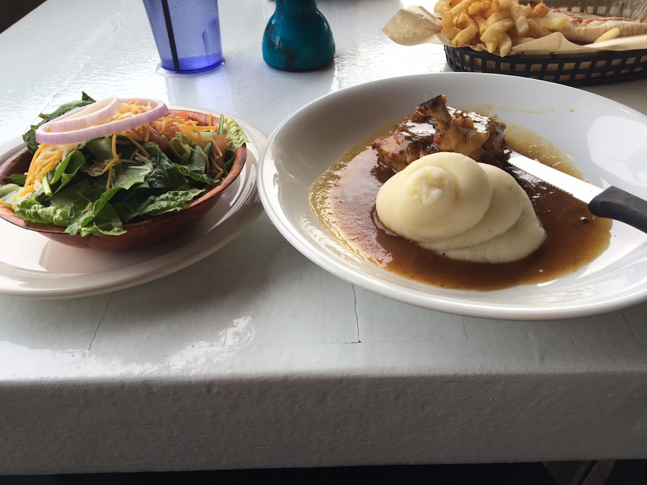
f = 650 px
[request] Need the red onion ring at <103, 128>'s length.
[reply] Probably 0.081 m.
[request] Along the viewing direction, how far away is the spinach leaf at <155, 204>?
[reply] Around 0.377 m.
